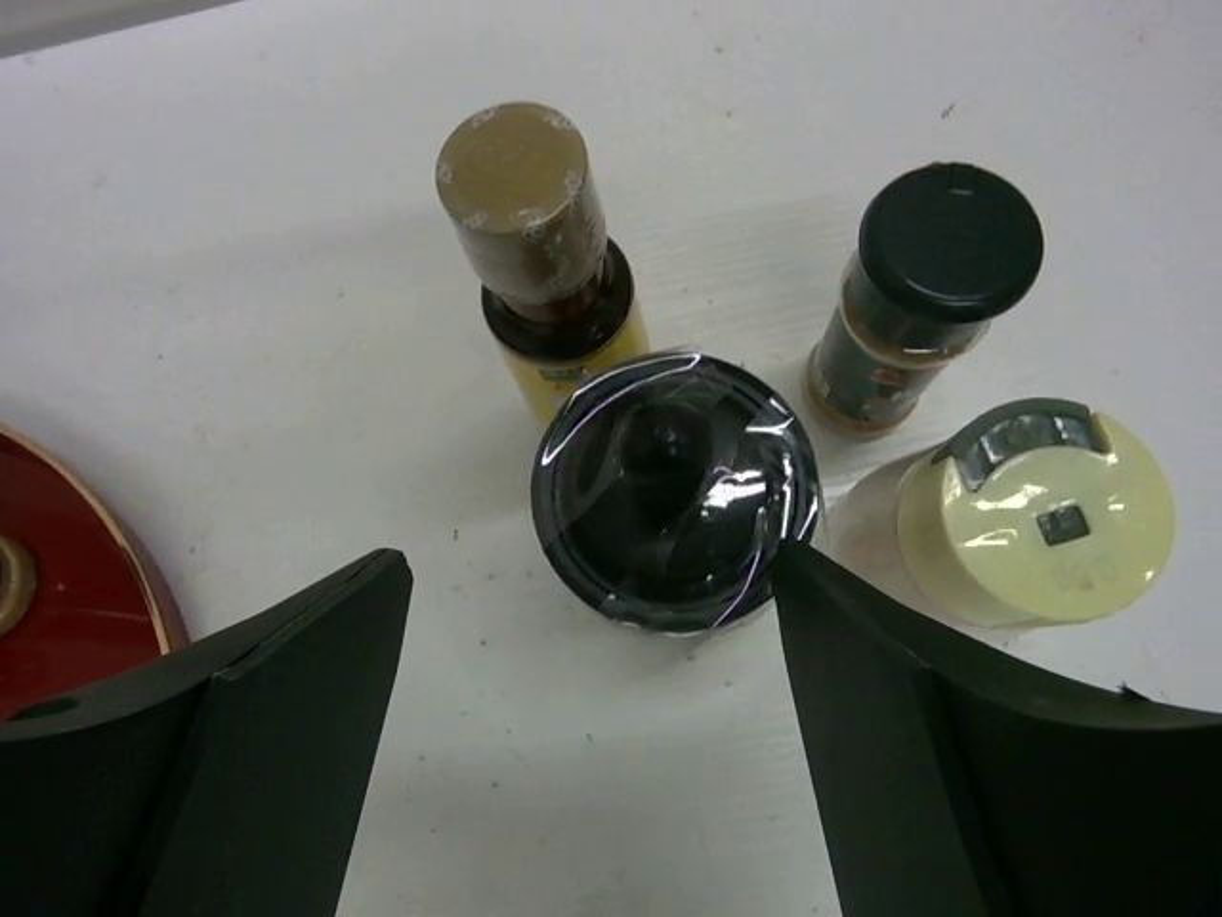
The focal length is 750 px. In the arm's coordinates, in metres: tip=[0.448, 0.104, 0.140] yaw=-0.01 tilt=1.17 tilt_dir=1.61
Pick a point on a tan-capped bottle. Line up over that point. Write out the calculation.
Tan-capped bottle: at (535, 230)
Where the gripper would land: (595, 568)
Gap right in the image ≈ -0.005 m
Gap up in the image ≈ 0.053 m
Image right, in the arm's axes = (cos(yaw), sin(yaw)) = (cos(-0.01), sin(-0.01)) = (1.000, -0.010)
Image up, in the arm's axes = (-sin(yaw), cos(yaw)) = (0.010, 1.000)
Move = gap right × image right + gap up × image up = -0.005 × (1.000, -0.010) + 0.053 × (0.010, 1.000) = (-0.004, 0.053) m
New position = tip + move = (0.448, 0.104) + (-0.004, 0.053) = (0.444, 0.157) m
Distance to move = √((-0.004)² + 0.053²) = 0.053 m
Lined up before the move (within 0.02 m)? 0.053 ≥ 0.02, so no
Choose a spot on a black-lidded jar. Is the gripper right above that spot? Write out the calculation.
Black-lidded jar: at (673, 488)
Where the gripper would land: (595, 568)
Gap right in the image ≈ 0.017 m
Gap up in the image ≈ 0.011 m
Image right, in the arm's axes = (cos(yaw), sin(yaw)) = (cos(-0.01), sin(-0.01)) = (1.000, -0.010)
Image up, in the arm's axes = (-sin(yaw), cos(yaw)) = (0.010, 1.000)
Move = gap right × image right + gap up × image up = 0.017 × (1.000, -0.010) + 0.011 × (0.010, 1.000) = (0.017, 0.011) m
New position = tip + move = (0.448, 0.104) + (0.017, 0.011) = (0.465, 0.115) m
Distance to move = √(0.017² + 0.011²) = 0.02025 m
Lined up (within 0.02 m)? 0.02025 ≥ 0.02, so no
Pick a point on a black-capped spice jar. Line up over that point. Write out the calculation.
Black-capped spice jar: at (927, 287)
Where the gripper would land: (595, 568)
Gap right in the image ≈ 0.075 m
Gap up in the image ≈ 0.061 m
Image right, in the arm's axes = (cos(yaw), sin(yaw)) = (cos(-0.01), sin(-0.01)) = (1.000, -0.010)
Image up, in the arm's axes = (-sin(yaw), cos(yaw)) = (0.010, 1.000)
Move = gap right × image right + gap up × image up = 0.075 × (1.000, -0.010) + 0.061 × (0.010, 1.000) = (0.076, 0.060) m
New position = tip + move = (0.448, 0.104) + (0.076, 0.060) = (0.524, 0.164) m
Distance to move = √(0.076² + 0.060²) = 0.097 m
Lined up before the move (within 0.02 m)? 0.097 ≥ 0.02, so no
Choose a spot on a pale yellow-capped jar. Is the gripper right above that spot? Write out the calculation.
Pale yellow-capped jar: at (1032, 507)
Where the gripper would land: (595, 568)
Gap right in the image ≈ 0.090 m
Gap up in the image ≈ 0.010 m
Image right, in the arm's axes = (cos(yaw), sin(yaw)) = (cos(-0.01), sin(-0.01)) = (1.000, -0.010)
Image up, in the arm's axes = (-sin(yaw), cos(yaw)) = (0.010, 1.000)
Move = gap right × image right + gap up × image up = 0.090 × (1.000, -0.010) + 0.010 × (0.010, 1.000) = (0.090, 0.009) m
New position = tip + move = (0.448, 0.104) + (0.090, 0.009) = (0.538, 0.113) m
Distance to move = √(0.090² + 0.009²) = 0.090 m
Lined up (within 0.02 m)? 0.090 ≥ 0.02, so no
